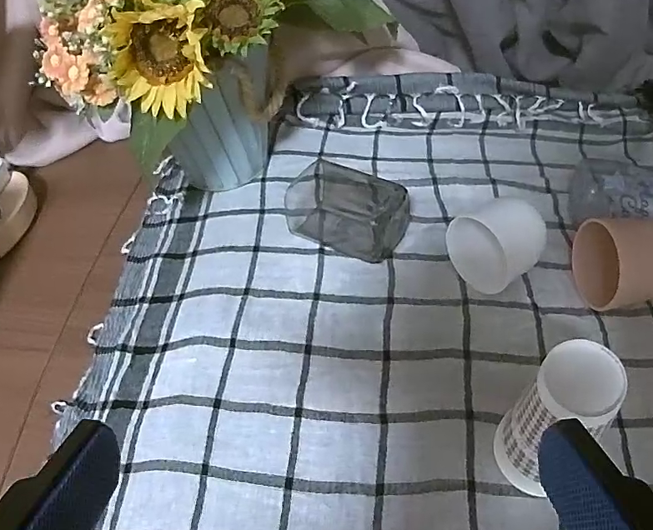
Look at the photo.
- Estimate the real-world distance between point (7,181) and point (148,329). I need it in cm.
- 34.1 centimetres
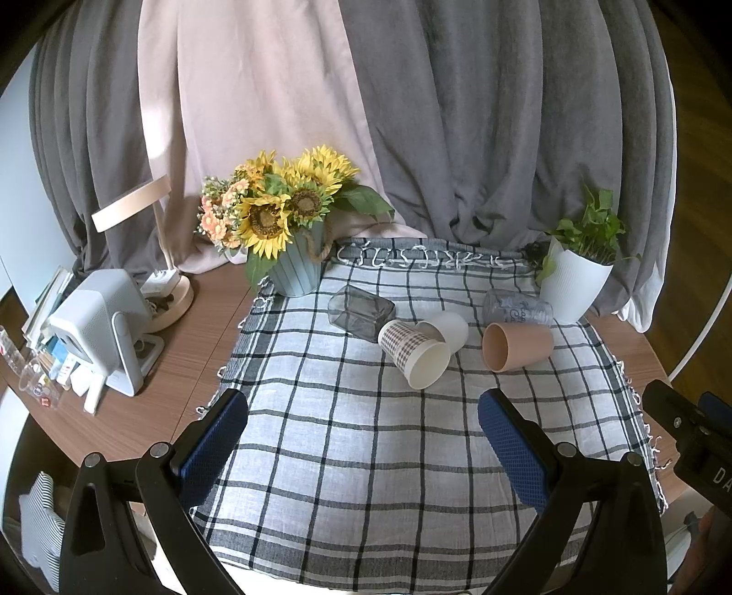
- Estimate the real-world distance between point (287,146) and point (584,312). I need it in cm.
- 69.1 centimetres
